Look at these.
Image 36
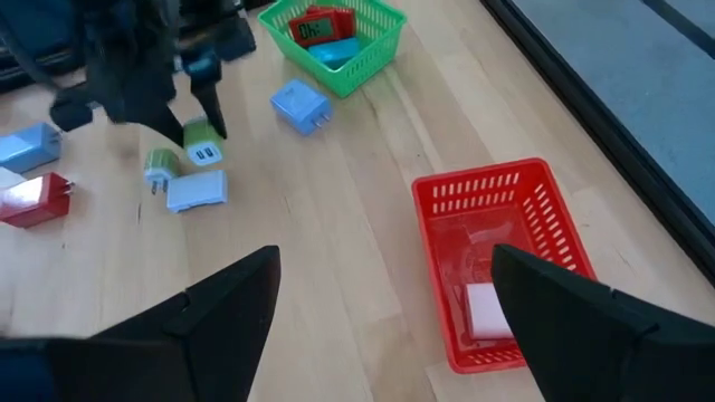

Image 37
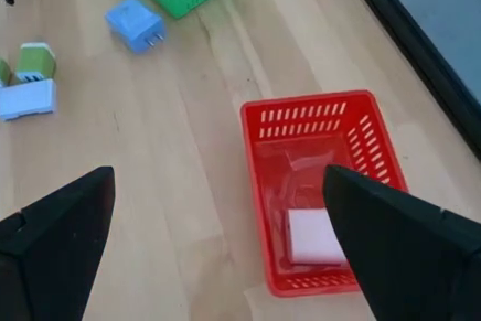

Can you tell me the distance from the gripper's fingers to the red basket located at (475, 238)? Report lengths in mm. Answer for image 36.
248
